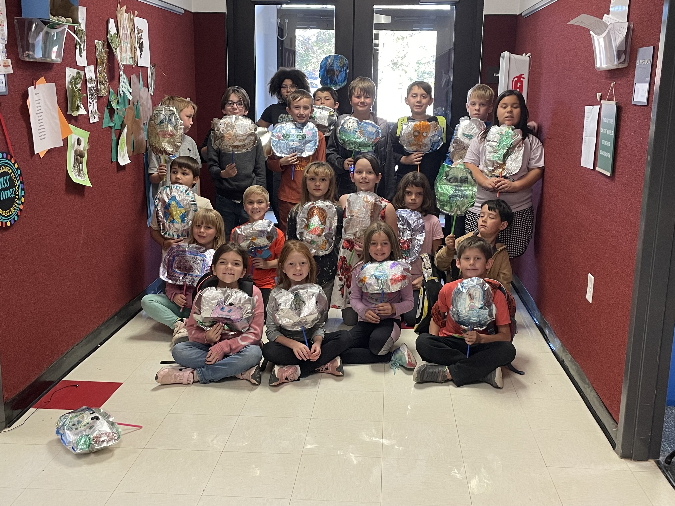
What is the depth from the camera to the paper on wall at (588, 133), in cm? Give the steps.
Opposite edges: (592, 105), (586, 167)
Physical span across the view ≈ 29.4 cm
Span in pixels = √((592 - 586)² + (167 - 105)²) = 62 px
Focal length ≈ 650 px
Distance = focal length × physical span / span in pixels = 650 × 29.4 / 62 = 308.2 cm
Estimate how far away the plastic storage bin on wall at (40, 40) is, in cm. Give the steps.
Opposite edges: (15, 32), (66, 32)
Physical span across the view ≈ 21.6 cm
Span in pixels = 66 - 15 = 51 px
Distance = focal length × physical span / span in pixels = 650 × 21.6 / 51 = 275.3 cm
